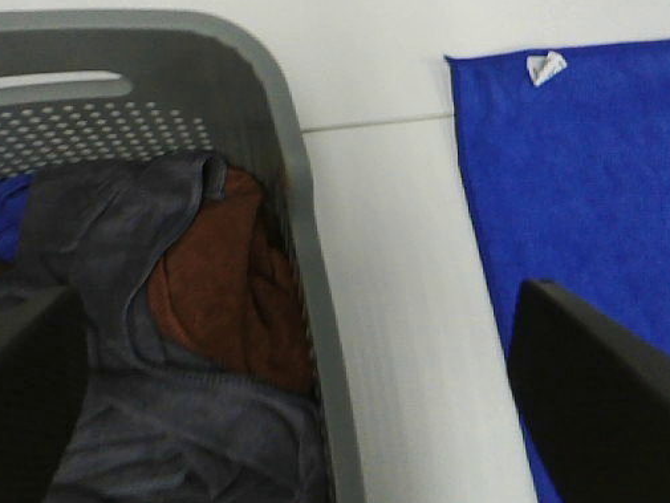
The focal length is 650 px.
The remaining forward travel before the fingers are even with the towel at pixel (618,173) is 11.8 inches.
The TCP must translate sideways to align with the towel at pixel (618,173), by 8.6 inches right.
